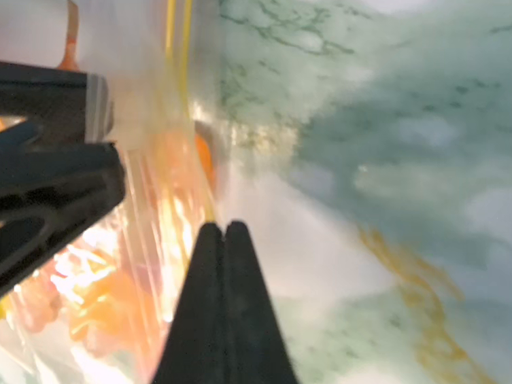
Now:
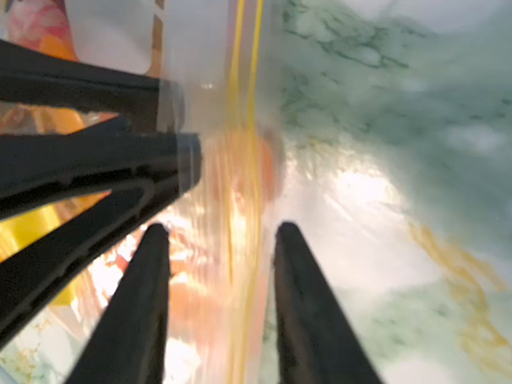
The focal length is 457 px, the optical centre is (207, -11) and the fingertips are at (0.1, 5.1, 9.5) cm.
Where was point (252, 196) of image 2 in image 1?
[189, 200]
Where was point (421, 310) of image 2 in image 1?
[374, 321]
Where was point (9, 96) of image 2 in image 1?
out of view
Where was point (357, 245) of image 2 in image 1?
[304, 250]
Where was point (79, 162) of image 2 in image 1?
out of view
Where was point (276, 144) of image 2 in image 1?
[215, 142]
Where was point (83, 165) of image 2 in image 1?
out of view
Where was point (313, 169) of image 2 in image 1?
[255, 169]
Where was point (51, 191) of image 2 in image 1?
out of view
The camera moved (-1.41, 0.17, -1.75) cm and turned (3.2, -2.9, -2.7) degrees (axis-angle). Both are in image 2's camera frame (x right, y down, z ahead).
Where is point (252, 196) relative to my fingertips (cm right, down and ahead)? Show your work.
Match in image 1: (189, 200)
Lens distortion: small
Without the rotation = (189, 200) rotated by (-3.2, 2.9, 2.7) degrees = (201, 231)
Disparity in x = 201 − 252 = -51 px
Pixels from centre = 201 − 207 = -6 px
Depth = (focal length × move right − pixels from centre × move ahead) ÷ disparity = (457 × (-1.41) − (-6) × (-1.75)) ÷ (-51) = (-644.37 − 10.5) ÷ (-51) = -654.87 ÷ (-51) = 12.8 cm
Right of the camera ≈ 1.3 cm
Down from the camera ≈ 5.4 cm
Offset = (right, down, depth) − fingertips = (1.3, 5.4, 12.8) − (0.1, 5.1, 9.5) = (1.2, 0.3, 3.3) cm
Would the fingertips close on that exact spot? no
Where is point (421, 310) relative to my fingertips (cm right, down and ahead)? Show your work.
Match in image 1: (374, 321)
Lens distortion: small
Without the rotation = (374, 321) rotated by (-3.2, 2.9, 2.7) degrees = (391, 378)
Disparity in y = 378 − 310 = 68 px
Pixels from centre = 378 − (-11) = 389 px
Depth = (focal length × move down − pixels from centre × move ahead) ÷ disparity = (457 × 0.17 − 389 × (-1.75)) ÷ 68 = (77.69 − (-680.75)) ÷ 68 = 758.44 ÷ 68 = 11.2 cm
Right of the camera ≈ 5.2 cm
Down from the camera ≈ 7.4 cm
Offset = (right, down, depth) − fingertips = (5.2, 7.4, 11.2) − (0.1, 5.1, 9.5) = (5.1, 2.3, 1.7) cm
Would the fingertips close on that exact spot? no
